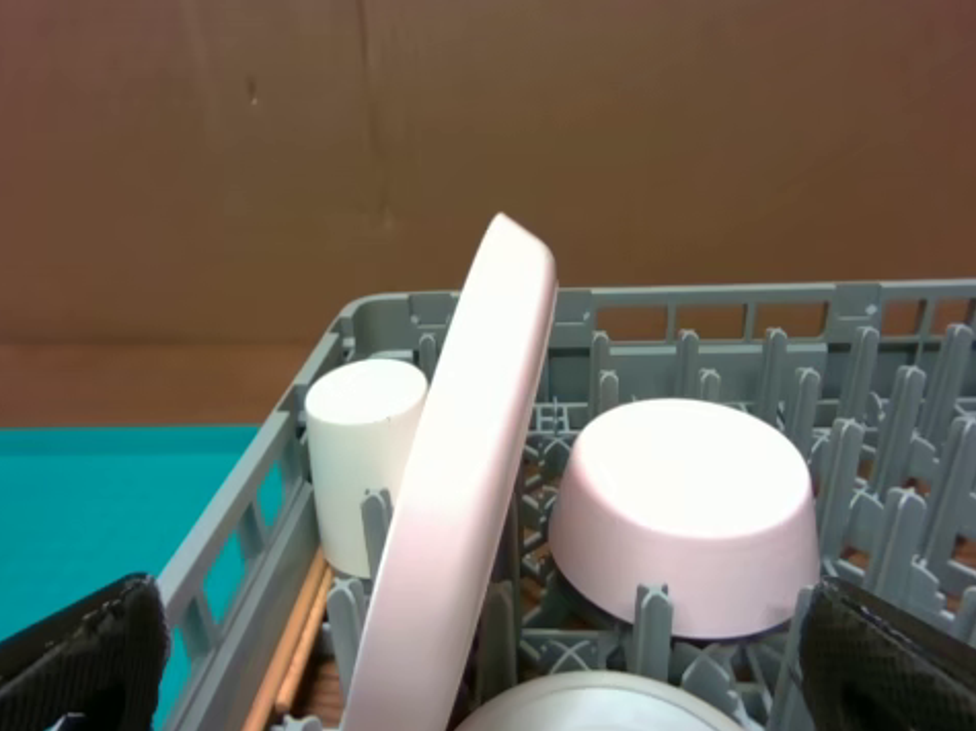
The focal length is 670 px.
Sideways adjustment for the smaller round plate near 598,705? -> Around 3.1 centimeters right.
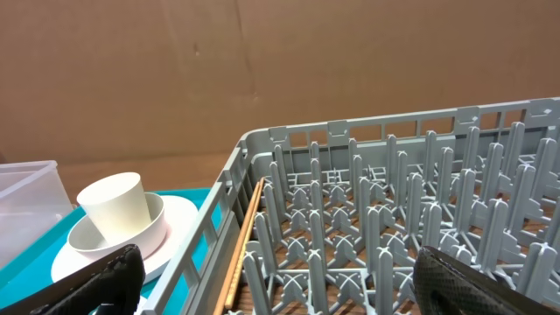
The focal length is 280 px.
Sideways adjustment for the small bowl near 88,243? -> Around 25.0 centimeters left.
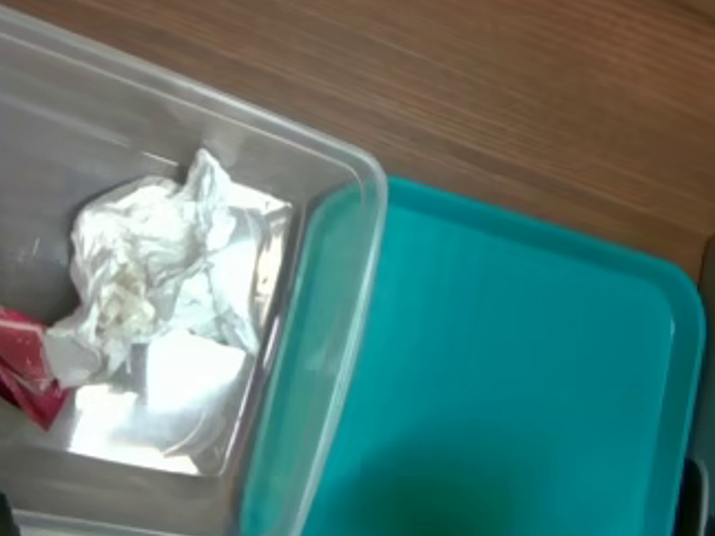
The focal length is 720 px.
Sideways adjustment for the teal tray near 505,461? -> Around 9.1 centimeters right.
